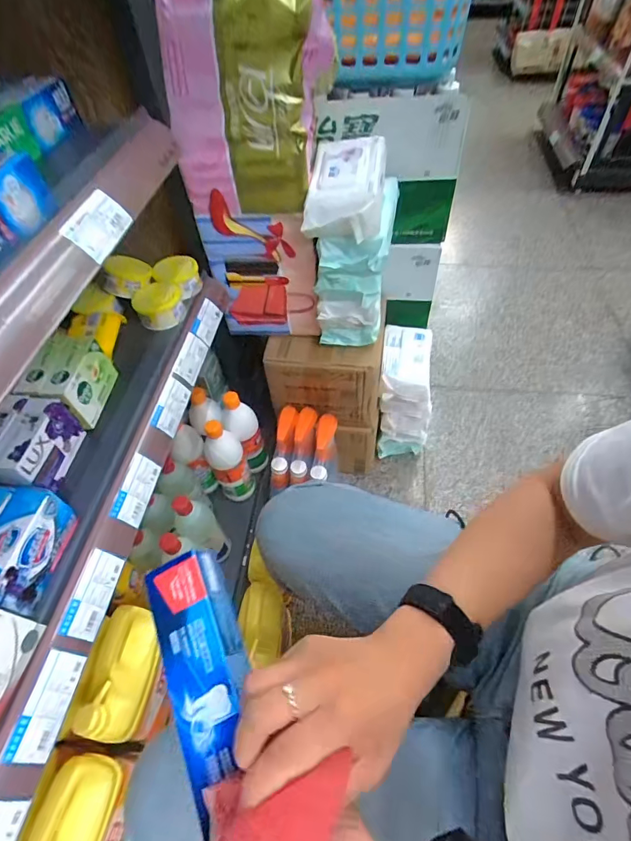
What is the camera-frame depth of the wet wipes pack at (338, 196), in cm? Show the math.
Edges: (358, 138), (358, 243)
Actual size parallel to the image plane ≈ 15.0 cm
Size in pixels = 243 − 138 = 105 px
Focal length ≈ 430 px
Depth = focal length × actual size / size in pixels = 430 × 15.0 / 105 = 61.4 cm
